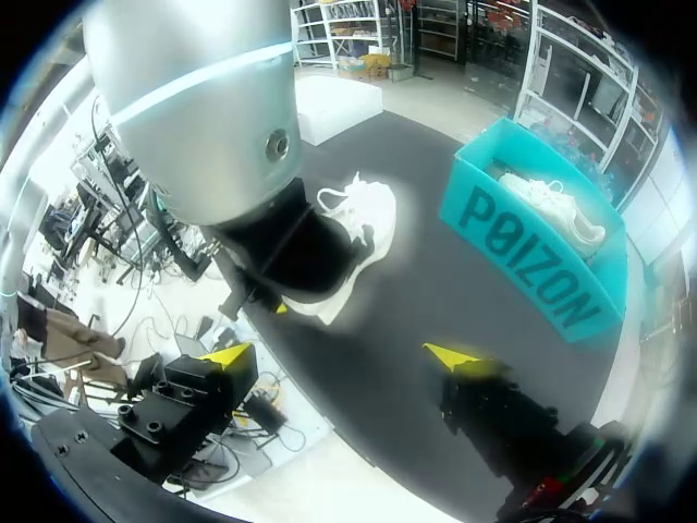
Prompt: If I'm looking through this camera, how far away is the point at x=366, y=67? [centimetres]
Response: 229.3 centimetres

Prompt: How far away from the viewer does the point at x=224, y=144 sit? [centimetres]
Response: 7.3 centimetres

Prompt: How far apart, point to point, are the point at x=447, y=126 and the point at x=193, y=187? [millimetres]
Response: 2502 millimetres

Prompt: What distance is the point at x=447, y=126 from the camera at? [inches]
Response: 72.9 inches

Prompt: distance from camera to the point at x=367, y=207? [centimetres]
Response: 37.7 centimetres

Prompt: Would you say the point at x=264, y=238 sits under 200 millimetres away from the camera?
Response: yep

